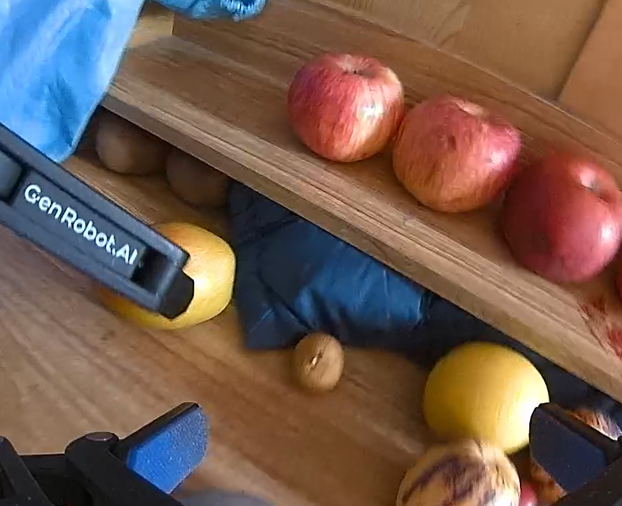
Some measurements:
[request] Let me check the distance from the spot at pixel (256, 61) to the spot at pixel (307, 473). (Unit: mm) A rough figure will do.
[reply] 280
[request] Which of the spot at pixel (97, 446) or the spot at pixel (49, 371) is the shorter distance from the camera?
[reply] spot at pixel (97, 446)
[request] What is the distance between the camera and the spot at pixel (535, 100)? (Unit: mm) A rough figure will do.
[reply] 266
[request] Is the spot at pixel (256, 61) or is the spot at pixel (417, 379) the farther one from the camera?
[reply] spot at pixel (256, 61)
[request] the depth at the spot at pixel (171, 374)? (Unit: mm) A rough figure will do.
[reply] 236
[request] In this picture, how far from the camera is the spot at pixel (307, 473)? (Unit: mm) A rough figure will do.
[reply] 212
